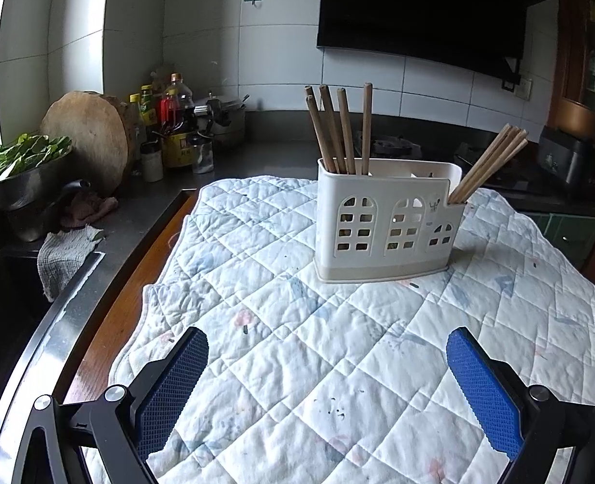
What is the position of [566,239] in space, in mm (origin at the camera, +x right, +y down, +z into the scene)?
(1005, -14, 783)

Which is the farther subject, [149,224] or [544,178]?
[544,178]

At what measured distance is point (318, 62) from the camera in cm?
100.6

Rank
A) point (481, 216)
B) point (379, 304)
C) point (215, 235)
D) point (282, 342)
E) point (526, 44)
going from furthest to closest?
1. point (526, 44)
2. point (481, 216)
3. point (215, 235)
4. point (379, 304)
5. point (282, 342)

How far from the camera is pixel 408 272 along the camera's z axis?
0.38 meters

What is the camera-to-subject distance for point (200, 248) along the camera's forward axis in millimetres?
443

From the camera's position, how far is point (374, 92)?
1065mm

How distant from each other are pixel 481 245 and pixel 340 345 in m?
0.34

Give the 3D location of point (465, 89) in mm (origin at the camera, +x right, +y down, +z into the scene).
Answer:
(710, -671, 1019)

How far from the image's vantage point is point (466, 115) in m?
1.08

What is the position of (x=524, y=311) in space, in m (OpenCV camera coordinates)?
(0.302, 0.094, 0.308)

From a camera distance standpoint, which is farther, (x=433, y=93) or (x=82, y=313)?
(x=433, y=93)

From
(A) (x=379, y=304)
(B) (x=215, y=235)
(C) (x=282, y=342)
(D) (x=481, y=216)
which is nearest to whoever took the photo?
(C) (x=282, y=342)

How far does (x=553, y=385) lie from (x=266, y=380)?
0.31 m

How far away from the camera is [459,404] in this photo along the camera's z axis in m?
0.21

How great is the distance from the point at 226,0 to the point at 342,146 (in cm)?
107.7

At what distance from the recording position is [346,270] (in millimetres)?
368

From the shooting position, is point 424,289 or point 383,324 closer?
point 383,324

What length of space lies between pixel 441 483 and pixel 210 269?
368mm

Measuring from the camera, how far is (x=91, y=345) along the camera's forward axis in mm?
286

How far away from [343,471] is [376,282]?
244 millimetres

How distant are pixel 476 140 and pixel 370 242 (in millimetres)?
1144

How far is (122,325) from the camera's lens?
0.31 metres
